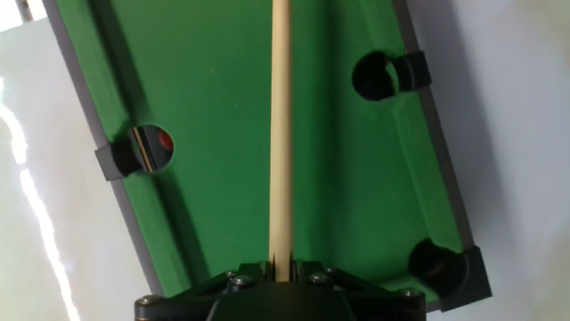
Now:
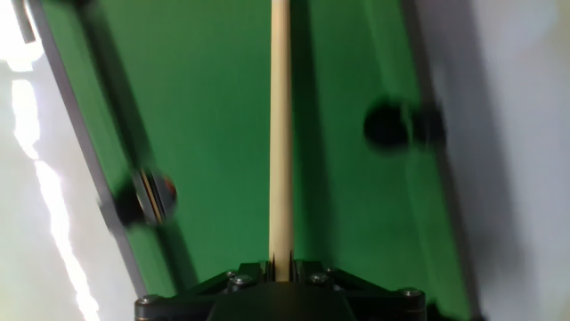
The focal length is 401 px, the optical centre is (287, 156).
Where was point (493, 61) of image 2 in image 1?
[469, 21]
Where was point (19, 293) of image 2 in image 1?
[9, 267]
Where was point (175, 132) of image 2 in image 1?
[172, 84]
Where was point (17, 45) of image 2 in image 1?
[13, 15]
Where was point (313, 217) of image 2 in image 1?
[307, 165]
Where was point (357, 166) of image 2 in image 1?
[348, 113]
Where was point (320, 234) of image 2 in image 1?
[314, 182]
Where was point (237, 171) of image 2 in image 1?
[232, 122]
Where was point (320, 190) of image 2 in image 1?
[313, 138]
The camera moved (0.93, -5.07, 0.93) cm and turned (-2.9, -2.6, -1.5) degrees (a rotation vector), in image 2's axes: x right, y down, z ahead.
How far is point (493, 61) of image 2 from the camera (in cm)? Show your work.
In image 1: (469, 21)
Lens distortion: small
Without the rotation = (469, 21) rotated by (2.9, 2.6, 1.5) degrees = (499, 0)
Disparity in y = 0 - 61 = -61 px
Pixels from centre = 0 - 156 = -156 px
Depth = (focal length * move down - pixels from centre * move ahead) / disparity = (401 * (-5.07) - (-156) * 0.93) / (-61) = (-2033.07 - (-145.08)) / (-61) = -1887.99 / (-61) = 31.0 cm
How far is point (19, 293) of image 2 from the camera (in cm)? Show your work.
In image 1: (9, 267)
Lens distortion: small
Without the rotation = (9, 267) rotated by (2.9, 2.6, 1.5) degrees = (36, 236)
Disparity in y = 236 - 293 = -57 px
Pixels from centre = 236 - 156 = 80 px
Depth = (focal length * move down - pixels from centre * move ahead) / disparity = (401 * (-5.07) - 80 * 0.93) / (-57) = (-2033.07 - 74.4) / (-57) = -2107.47 / (-57) = 37.0 cm
